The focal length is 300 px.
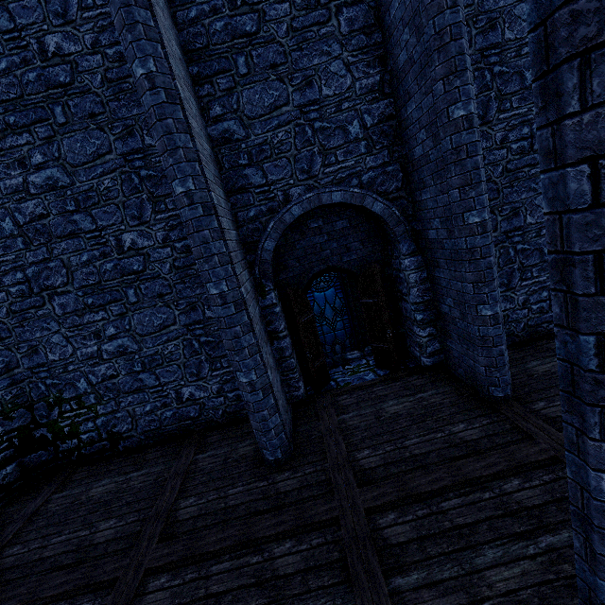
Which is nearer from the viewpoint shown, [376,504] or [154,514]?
[376,504]

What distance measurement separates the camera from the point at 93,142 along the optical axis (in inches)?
224

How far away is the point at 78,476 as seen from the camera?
648 centimetres

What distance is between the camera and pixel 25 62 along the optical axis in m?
5.39

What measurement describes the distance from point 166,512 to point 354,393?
4.08 m

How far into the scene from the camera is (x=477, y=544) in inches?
129

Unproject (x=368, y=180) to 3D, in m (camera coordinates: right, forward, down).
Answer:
(1.32, 6.09, -2.46)

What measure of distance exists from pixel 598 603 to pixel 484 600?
4.82 ft

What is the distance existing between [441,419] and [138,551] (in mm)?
5072

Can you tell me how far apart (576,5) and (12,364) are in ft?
30.5

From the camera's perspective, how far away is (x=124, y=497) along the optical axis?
216 inches

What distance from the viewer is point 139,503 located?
206 inches

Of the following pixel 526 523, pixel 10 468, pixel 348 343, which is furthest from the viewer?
pixel 348 343

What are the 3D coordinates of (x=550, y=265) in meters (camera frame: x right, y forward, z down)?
(1.20, 1.46, -0.18)

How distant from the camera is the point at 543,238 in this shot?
6.54 m

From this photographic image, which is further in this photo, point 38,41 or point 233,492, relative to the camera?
point 38,41

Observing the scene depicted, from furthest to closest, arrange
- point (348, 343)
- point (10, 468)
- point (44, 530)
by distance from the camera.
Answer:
point (348, 343) > point (10, 468) > point (44, 530)

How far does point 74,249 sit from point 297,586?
22.1ft

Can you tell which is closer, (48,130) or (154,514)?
(154,514)

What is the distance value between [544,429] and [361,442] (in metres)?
2.71

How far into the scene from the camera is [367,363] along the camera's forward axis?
805 cm

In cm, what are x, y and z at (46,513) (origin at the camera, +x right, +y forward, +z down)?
(-474, 561, 392)

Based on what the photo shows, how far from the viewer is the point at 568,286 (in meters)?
1.41
